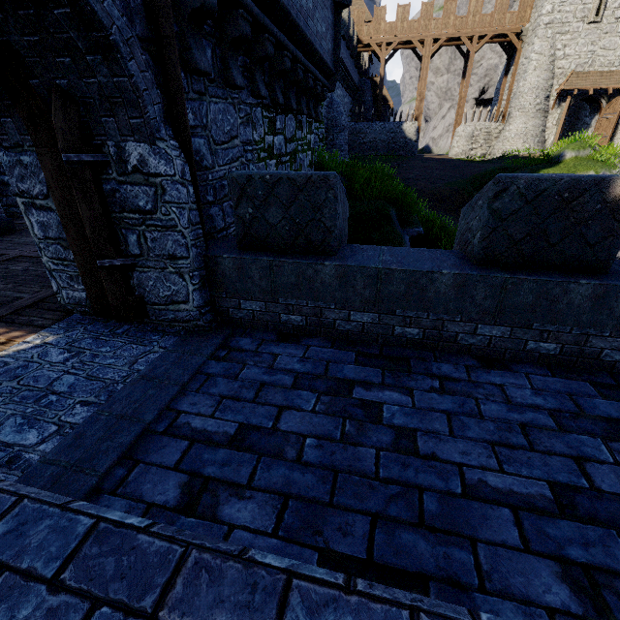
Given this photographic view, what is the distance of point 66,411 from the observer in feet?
9.78

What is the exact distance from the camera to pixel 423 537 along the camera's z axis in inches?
79.7

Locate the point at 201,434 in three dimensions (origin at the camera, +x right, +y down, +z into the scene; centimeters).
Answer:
(-97, 112, 279)

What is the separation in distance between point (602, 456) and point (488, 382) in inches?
41.3

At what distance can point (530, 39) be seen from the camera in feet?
84.5

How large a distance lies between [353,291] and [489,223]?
166 cm

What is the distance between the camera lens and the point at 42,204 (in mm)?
3930

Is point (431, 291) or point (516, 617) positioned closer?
point (516, 617)

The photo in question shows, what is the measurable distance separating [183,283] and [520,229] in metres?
3.99

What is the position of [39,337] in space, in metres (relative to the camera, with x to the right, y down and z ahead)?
(-3.64, 0.37, 4.17)

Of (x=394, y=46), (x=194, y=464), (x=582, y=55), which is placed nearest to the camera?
(x=194, y=464)

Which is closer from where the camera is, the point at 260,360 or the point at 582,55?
the point at 260,360

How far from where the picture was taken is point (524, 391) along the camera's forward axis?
10.6ft

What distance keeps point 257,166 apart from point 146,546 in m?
6.07

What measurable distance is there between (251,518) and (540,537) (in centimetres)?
191

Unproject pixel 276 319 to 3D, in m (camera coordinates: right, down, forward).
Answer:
(-0.46, 0.13, 4.27)

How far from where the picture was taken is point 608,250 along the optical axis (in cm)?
325

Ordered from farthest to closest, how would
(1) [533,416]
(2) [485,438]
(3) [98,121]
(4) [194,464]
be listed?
(3) [98,121], (1) [533,416], (2) [485,438], (4) [194,464]

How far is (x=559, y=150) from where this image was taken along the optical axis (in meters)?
19.4

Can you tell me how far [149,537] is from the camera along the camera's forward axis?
43.8 inches

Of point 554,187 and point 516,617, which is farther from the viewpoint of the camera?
point 554,187

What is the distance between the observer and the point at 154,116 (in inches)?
126

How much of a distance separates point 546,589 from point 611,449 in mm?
1529
